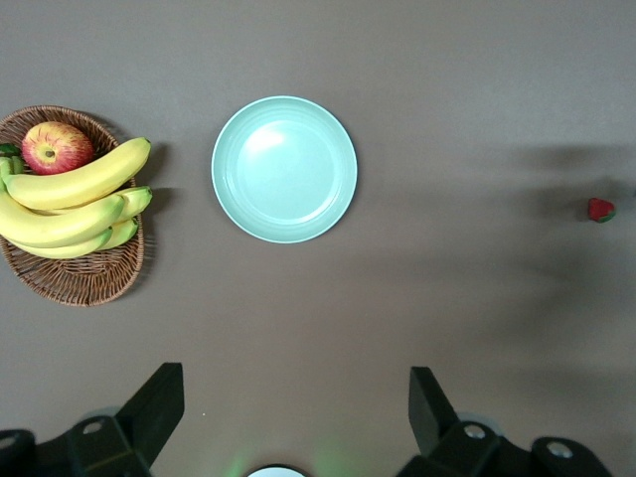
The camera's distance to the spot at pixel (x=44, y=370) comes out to 63 cm.
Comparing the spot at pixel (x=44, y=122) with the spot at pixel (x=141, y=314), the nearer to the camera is the spot at pixel (x=44, y=122).
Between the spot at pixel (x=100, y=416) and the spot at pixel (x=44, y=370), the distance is 67 cm.
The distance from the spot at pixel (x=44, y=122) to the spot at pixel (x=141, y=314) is 30 cm.
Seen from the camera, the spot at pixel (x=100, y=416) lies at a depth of 11 cm.
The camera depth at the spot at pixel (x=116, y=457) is 9 cm.
